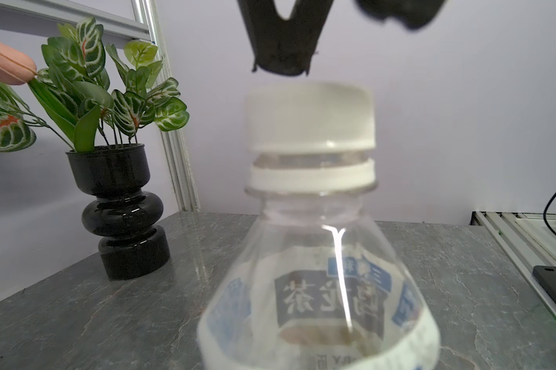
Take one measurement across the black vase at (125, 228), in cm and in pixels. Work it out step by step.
Real span ≈ 18.0 cm
Edges: (107, 147), (137, 277)
Span in the image = √((137 − 107)² + (277 − 147)²) = 133 px
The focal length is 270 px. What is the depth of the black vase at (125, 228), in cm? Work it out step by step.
Distance = focal length × real span / span in the image = 270 × 18.0 / 133 = 36.5 cm
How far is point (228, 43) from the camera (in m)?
0.583
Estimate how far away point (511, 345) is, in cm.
25.8
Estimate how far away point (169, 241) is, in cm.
51.2
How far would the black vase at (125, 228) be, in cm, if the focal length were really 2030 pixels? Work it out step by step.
Distance = focal length × real span / span in the image = 2030 × 18.0 / 133 = 274.7 cm
